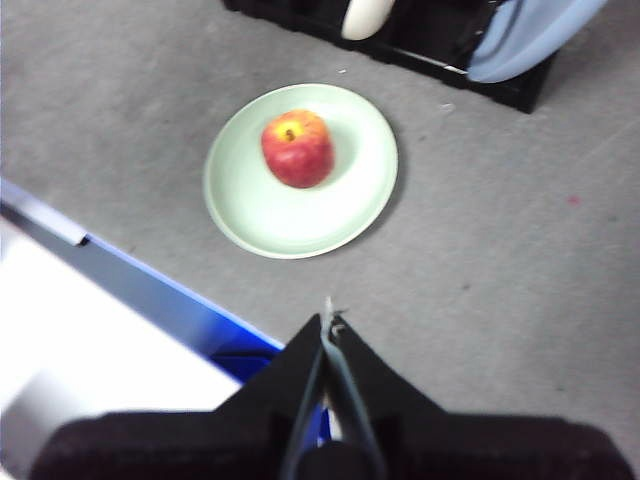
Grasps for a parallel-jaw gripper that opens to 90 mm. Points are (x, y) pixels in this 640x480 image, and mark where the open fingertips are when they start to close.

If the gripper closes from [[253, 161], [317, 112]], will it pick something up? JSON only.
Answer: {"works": true}

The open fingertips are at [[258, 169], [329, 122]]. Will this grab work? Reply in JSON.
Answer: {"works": true}

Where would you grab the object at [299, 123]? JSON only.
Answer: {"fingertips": [[257, 169], [340, 135]]}

